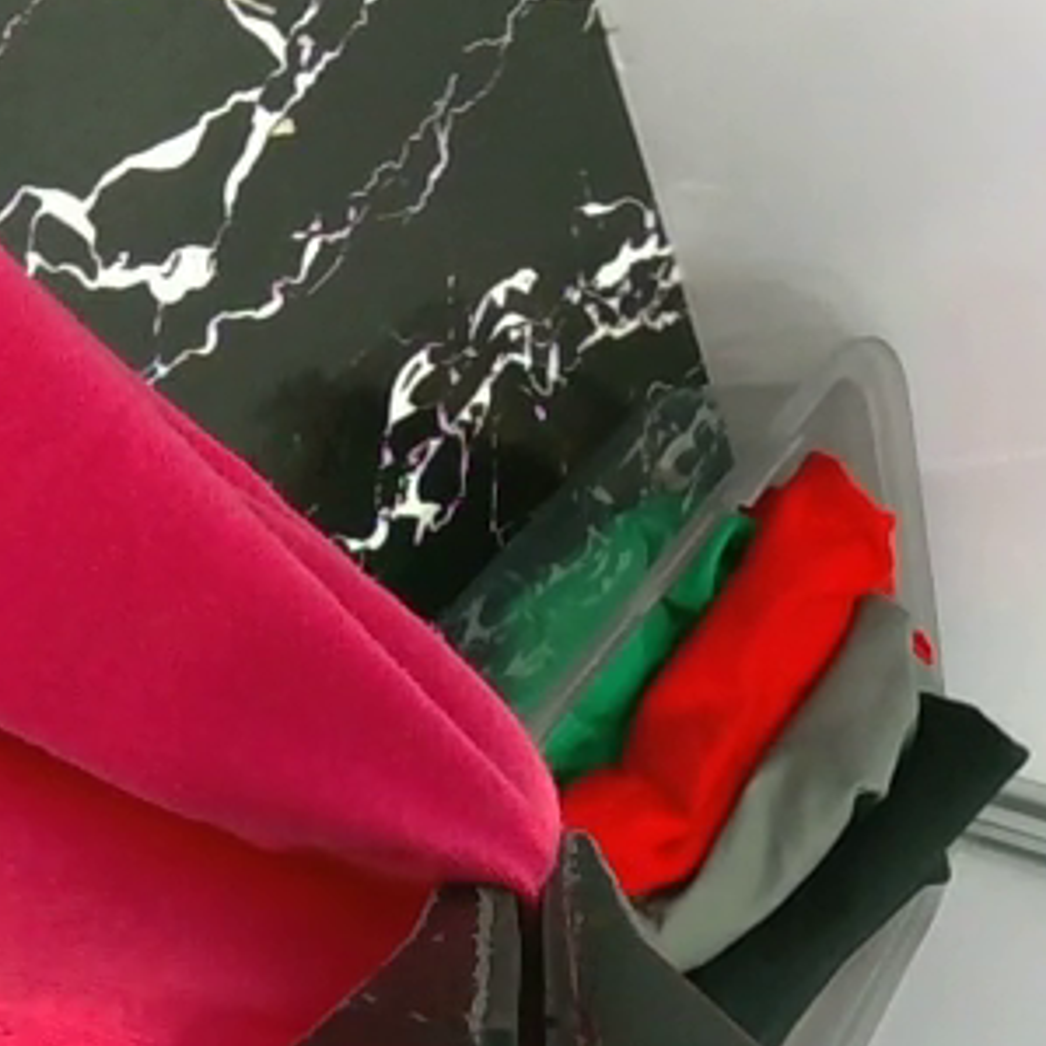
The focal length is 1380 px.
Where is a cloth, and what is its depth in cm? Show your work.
Position in the image: (736, 676)
Edges: (684, 644), (788, 716)
Size in the image = sqrt((788 - 684)^2 + (716 - 644)^2) = 126 px
Actual size: about 4.1 cm
Depth = focal length * actual size / size in the image = 1380 * 4.1 / 126 = 44.9 cm
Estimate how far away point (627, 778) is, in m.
0.425
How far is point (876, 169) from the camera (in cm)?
43.0
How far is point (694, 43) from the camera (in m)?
0.433
